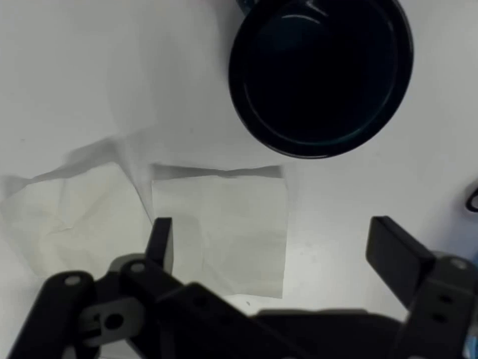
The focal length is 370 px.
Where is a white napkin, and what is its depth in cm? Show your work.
Pixel: (76, 218)
Opposite edges: (13, 246), (142, 206)
Size in pixels = √((142 - 13)² + (246 - 206)²) = 135 px
True size ≈ 13.1 cm
Depth = focal length · true size / size in pixels = 370 · 13.1 / 135 = 35.9 cm
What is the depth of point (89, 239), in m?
0.339
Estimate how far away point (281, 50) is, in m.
0.280
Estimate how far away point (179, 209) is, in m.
0.333
